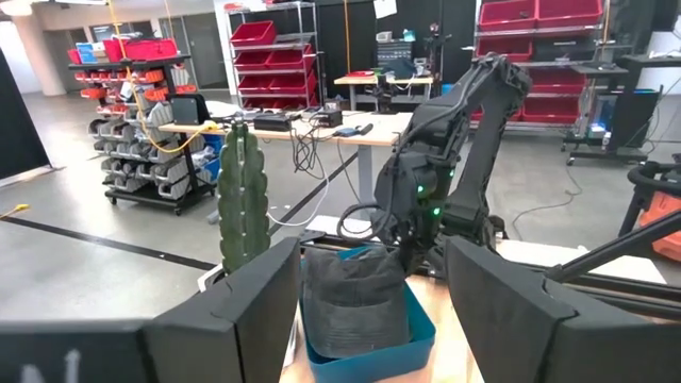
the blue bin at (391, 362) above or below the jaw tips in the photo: below
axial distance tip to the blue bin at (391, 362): 0.281 m
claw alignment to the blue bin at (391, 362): right 0.057 m, then down 0.335 m
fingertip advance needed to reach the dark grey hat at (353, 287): 0.353 m
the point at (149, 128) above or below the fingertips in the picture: above
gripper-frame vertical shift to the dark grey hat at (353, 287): down 0.260 m
